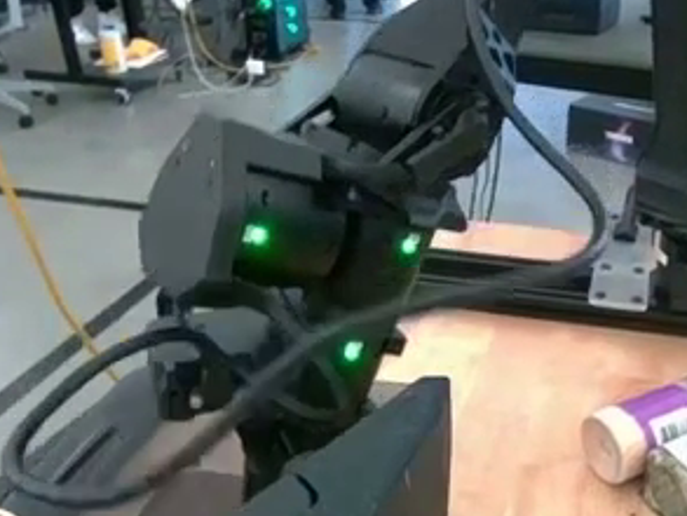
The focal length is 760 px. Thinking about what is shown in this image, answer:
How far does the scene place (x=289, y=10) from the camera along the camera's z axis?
4.819m

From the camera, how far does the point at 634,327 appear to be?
61.2 centimetres

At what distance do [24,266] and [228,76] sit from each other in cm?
215.8

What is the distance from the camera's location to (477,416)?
53.6cm

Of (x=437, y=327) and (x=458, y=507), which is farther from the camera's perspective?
(x=437, y=327)

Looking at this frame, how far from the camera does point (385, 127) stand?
34.5 cm

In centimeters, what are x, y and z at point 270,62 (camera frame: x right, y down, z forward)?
(-41.4, -118.0, 476.6)

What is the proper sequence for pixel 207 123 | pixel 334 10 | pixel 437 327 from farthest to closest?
pixel 334 10 → pixel 437 327 → pixel 207 123

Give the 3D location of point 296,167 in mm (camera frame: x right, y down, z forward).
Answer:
(-18, -39, 337)

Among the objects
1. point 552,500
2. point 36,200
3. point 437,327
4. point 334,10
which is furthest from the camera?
point 334,10

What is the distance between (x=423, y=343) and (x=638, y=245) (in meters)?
0.239

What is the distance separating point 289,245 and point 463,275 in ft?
1.292

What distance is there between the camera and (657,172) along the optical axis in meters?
0.562

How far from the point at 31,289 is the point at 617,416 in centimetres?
240.2

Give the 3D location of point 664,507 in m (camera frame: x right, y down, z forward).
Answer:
(0.191, 0.151, 0.426)

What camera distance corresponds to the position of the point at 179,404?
35.9cm

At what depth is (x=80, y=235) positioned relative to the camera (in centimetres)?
290.1

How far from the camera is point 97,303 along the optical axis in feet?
8.126

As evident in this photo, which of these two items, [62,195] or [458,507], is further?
[62,195]

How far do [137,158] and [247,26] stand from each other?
160.5cm

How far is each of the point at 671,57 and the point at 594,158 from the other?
9.269ft

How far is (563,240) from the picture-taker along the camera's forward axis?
0.753 metres

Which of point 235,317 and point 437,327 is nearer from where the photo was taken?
point 235,317
